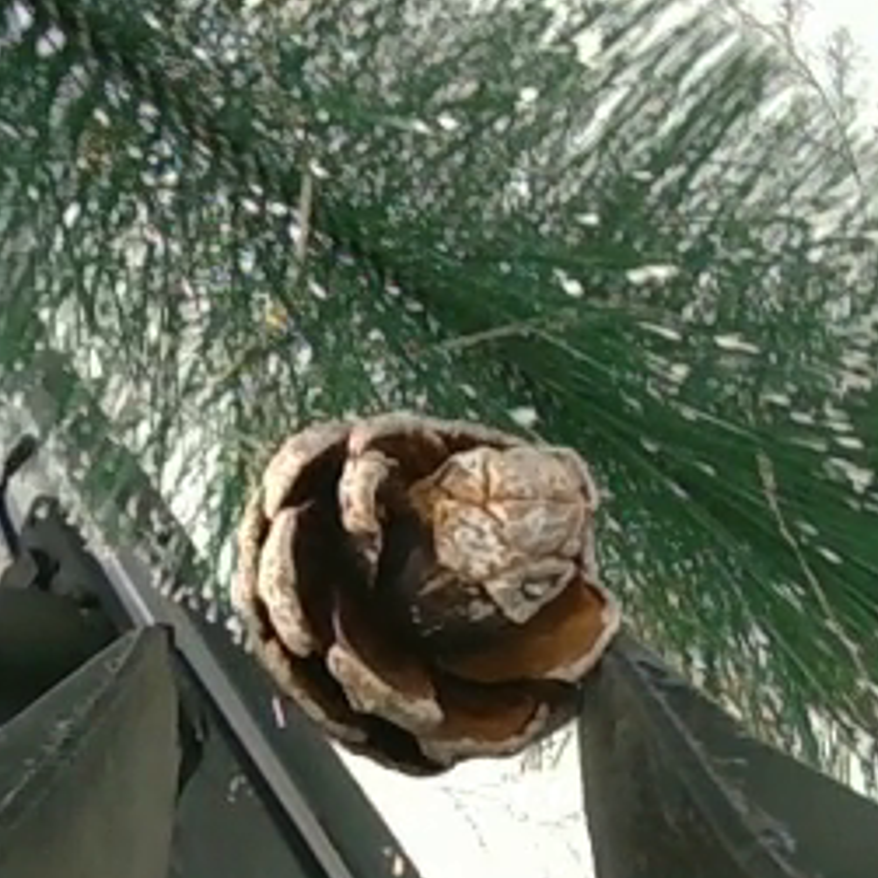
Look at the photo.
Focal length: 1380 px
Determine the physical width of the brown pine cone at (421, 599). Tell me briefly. It's about 33mm across.
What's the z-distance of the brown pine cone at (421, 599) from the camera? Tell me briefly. 129mm, roughly.
